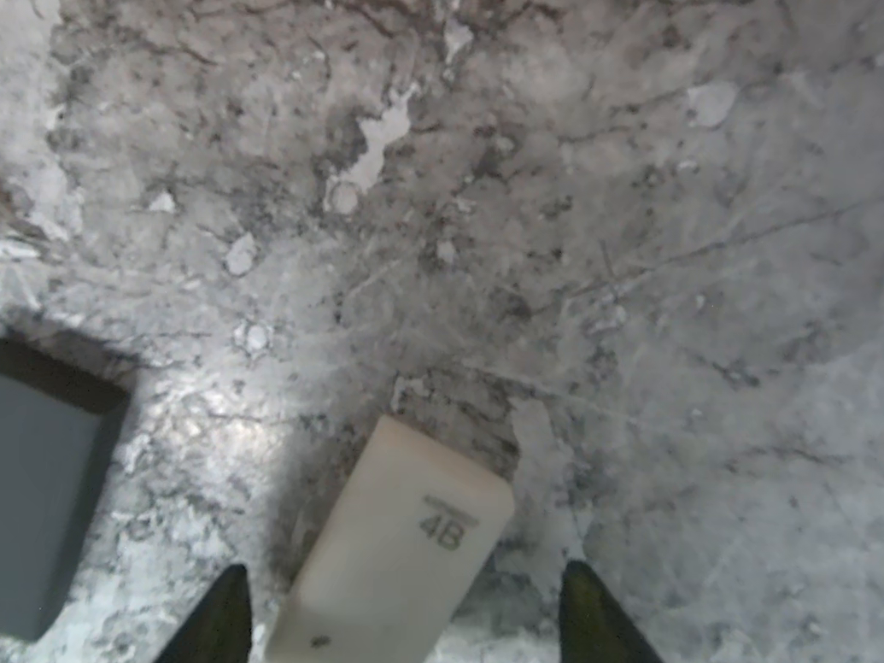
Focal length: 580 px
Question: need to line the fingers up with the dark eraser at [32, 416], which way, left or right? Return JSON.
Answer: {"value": "left"}

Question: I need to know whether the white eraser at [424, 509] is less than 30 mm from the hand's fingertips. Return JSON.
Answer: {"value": true}

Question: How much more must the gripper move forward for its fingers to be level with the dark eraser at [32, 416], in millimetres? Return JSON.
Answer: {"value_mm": 9}

